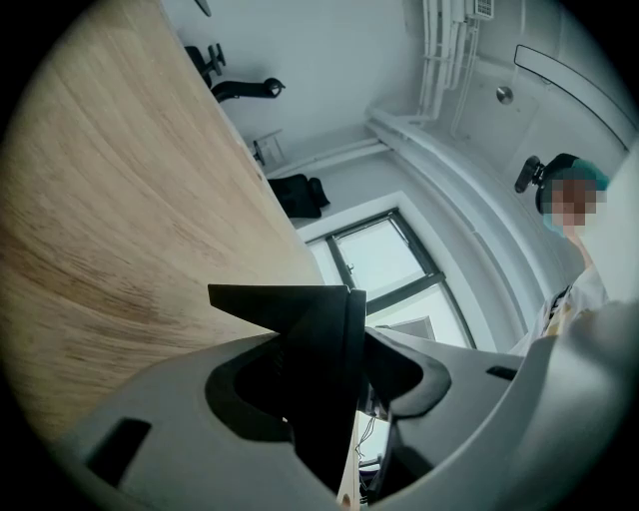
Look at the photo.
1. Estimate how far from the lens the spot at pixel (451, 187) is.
Approx. 1017 mm.
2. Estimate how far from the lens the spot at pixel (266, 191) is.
Approx. 385 mm.
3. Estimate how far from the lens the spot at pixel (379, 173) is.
Approx. 1675 mm.
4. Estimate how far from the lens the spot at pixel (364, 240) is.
Approx. 1710 mm.
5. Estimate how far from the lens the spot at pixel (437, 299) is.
Approx. 1275 mm.
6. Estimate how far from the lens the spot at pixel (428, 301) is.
Approx. 1294 mm.
